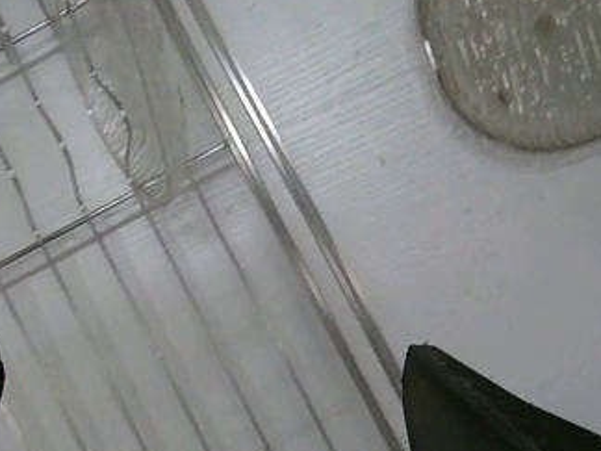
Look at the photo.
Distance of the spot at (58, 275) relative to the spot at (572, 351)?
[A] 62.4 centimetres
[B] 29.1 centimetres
B
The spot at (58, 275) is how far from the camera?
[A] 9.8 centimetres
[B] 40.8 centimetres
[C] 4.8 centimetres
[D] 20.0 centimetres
B
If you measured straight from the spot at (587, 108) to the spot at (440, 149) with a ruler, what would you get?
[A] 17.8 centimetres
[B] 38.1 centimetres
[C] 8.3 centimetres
C
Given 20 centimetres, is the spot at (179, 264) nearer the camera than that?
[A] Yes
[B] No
B
